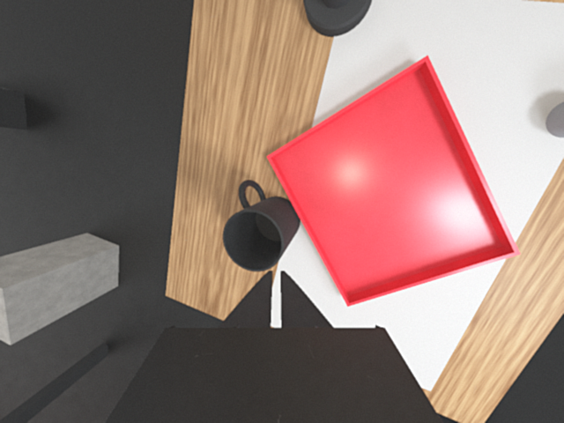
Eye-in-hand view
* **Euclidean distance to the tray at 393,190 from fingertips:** 9.5 inches
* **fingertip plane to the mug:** 8.2 inches
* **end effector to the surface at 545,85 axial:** 5.2 inches
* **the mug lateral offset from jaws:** Left by 1.4 inches
